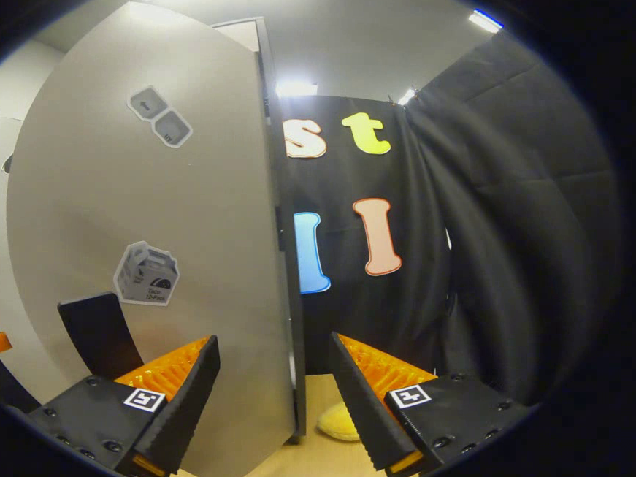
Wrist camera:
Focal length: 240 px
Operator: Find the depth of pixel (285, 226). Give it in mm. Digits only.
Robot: 251
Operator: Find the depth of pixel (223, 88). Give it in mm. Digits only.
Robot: 202
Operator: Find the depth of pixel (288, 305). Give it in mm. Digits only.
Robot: 263
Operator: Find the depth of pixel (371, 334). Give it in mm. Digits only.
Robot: 807
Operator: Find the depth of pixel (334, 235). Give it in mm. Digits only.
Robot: 790
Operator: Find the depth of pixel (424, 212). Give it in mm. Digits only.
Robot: 892
